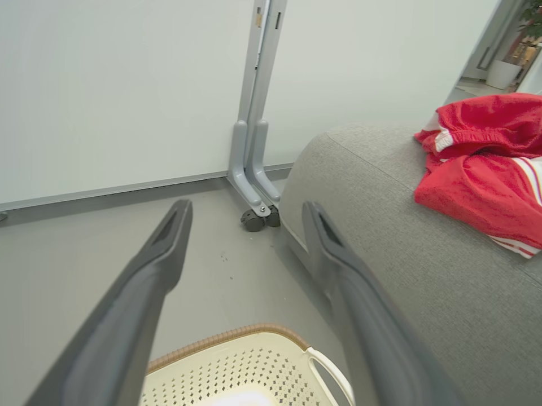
the clothing located at (487, 192) distance from viewpoint (centimetres): 34.1
the spot at (455, 63) vs the spot at (74, 43) nearer: spot at (74, 43)
farther from lens, the spot at (223, 142) or the spot at (34, 84): spot at (223, 142)
farther one between the spot at (83, 126) and the spot at (222, 334): spot at (83, 126)
measured depth of the spot at (384, 257) (centimetres): 42.9
